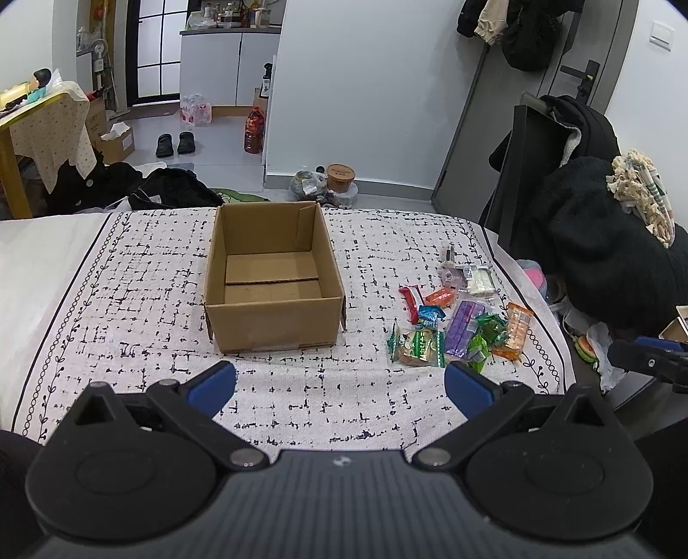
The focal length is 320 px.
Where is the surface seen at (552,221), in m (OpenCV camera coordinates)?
(0.382, -0.120, 0.480)

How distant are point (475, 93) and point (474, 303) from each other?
1277 millimetres

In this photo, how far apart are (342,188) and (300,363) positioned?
116.7 centimetres

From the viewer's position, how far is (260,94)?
59.12 inches

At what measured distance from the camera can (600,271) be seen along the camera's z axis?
427 millimetres

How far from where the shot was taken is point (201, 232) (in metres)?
0.53

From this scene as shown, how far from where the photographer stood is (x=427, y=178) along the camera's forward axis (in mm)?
1606

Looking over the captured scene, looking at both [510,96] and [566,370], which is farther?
[510,96]

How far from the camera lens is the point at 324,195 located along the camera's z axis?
4.615 ft

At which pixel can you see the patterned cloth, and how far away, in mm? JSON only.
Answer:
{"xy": [129, 301], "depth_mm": 396}

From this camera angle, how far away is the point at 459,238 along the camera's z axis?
61.0 centimetres

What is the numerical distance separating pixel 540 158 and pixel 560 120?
0.12m

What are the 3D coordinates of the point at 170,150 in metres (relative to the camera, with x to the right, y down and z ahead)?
(-1.011, -0.810, 1.577)

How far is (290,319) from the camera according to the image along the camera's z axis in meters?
0.34

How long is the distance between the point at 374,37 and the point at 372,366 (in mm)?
1318

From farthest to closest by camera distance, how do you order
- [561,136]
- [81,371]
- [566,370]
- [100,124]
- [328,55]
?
[100,124], [328,55], [561,136], [566,370], [81,371]

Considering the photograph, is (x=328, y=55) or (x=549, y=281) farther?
(x=328, y=55)

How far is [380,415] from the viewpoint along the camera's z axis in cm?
35.0
